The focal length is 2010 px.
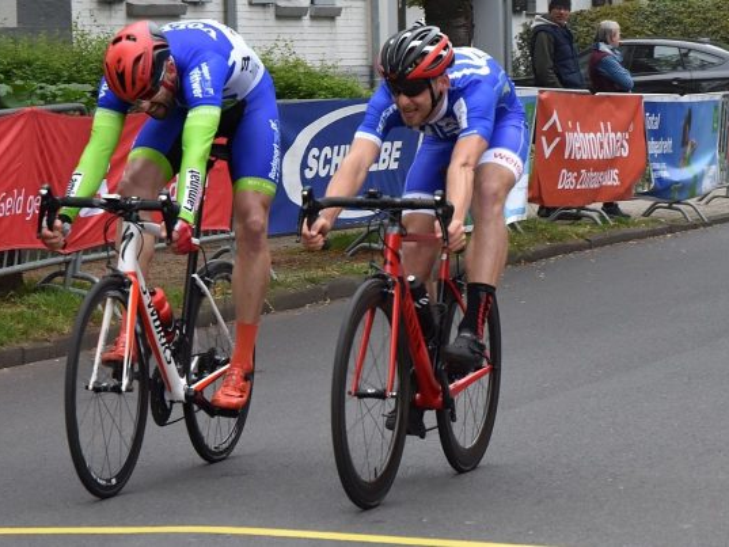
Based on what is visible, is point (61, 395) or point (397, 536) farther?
point (61, 395)

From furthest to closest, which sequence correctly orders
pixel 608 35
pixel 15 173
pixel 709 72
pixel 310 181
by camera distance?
pixel 709 72, pixel 608 35, pixel 310 181, pixel 15 173

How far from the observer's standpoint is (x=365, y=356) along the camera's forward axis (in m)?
6.69

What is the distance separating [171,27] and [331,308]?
6103 millimetres

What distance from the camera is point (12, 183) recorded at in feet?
39.0

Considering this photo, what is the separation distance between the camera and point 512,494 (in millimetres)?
7124

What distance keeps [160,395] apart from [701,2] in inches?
1295

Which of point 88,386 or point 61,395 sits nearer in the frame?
point 88,386

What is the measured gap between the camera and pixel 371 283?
666 centimetres

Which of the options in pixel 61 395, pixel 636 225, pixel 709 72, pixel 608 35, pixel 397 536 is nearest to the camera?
pixel 397 536

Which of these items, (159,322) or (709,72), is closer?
(159,322)

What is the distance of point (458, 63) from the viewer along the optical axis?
7.43 m

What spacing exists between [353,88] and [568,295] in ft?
28.5

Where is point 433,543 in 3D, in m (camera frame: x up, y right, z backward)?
(-0.85, 0.22, -6.29)

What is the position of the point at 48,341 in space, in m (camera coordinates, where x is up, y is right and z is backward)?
(-0.39, -1.80, -11.36)

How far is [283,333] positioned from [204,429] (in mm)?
4378

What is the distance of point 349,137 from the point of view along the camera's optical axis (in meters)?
15.2

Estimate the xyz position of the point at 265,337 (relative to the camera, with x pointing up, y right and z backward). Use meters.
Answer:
(-0.38, -0.59, -11.94)

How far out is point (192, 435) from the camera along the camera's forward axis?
7646mm

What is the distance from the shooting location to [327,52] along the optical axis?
33.3m

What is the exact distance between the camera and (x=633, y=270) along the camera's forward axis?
14986 mm

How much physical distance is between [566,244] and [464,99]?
938cm

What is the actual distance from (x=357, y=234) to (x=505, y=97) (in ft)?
27.5
